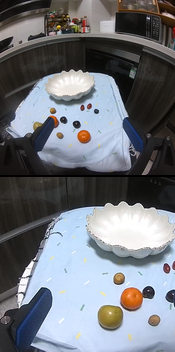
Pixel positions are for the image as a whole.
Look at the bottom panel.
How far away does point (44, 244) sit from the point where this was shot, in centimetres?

46.3 cm from the camera.

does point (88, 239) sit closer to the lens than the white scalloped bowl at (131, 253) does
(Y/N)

N

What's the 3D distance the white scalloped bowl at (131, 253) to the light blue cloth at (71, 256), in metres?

That's roughly 0.170 m.

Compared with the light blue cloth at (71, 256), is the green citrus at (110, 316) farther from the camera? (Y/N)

N

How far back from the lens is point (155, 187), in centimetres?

I'd say 64.5 cm.

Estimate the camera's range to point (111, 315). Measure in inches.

9.9 in or so.

